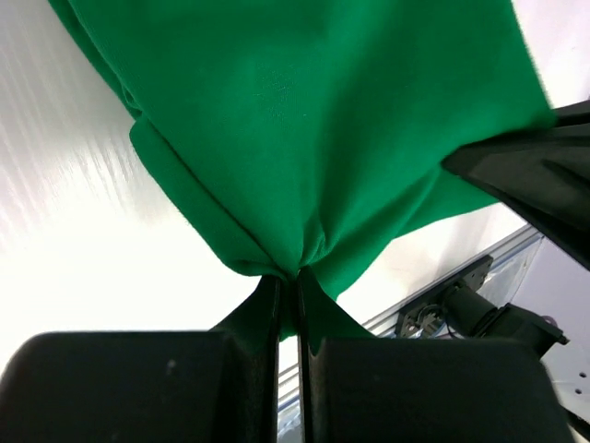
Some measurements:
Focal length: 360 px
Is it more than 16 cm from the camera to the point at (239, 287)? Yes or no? yes
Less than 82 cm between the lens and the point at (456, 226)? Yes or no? yes
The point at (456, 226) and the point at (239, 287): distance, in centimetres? around 30.3 cm
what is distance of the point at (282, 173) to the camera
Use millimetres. around 128 mm
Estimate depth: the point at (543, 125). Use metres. around 0.140 m
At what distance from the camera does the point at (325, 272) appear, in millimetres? around 161 mm
